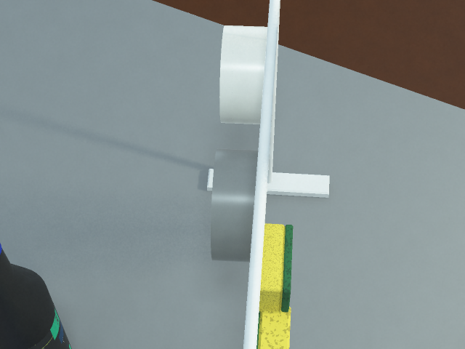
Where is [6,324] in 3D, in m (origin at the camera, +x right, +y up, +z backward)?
(-0.214, -0.142, -0.816)

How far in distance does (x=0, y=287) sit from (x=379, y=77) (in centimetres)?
168.1

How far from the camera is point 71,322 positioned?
1.035 metres

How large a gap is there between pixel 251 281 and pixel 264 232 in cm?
4.5

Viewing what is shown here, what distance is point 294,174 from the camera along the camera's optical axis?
114.0 cm

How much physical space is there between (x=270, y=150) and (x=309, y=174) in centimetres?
9.1

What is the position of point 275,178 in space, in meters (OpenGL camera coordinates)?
(0.057, -0.005, -1.137)

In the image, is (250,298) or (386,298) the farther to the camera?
(386,298)

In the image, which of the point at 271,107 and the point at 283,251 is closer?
the point at 283,251

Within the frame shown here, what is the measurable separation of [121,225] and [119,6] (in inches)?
15.69

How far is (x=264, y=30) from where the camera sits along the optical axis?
833mm

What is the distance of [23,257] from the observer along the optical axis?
108.6cm

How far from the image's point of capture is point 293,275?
1068 millimetres

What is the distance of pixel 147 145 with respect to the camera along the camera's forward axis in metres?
1.186

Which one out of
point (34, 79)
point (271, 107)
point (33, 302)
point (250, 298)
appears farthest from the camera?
point (34, 79)

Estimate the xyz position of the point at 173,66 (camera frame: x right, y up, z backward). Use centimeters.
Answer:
(-8.7, 15.9, -126.8)

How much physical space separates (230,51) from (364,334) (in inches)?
15.80

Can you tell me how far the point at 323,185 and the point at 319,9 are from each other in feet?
4.680

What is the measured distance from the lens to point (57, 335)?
893 millimetres

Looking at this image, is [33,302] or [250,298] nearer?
[250,298]

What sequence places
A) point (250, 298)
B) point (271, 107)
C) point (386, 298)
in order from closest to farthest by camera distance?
point (250, 298)
point (271, 107)
point (386, 298)

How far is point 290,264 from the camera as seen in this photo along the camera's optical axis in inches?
25.77

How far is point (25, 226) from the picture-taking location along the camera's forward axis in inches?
43.81
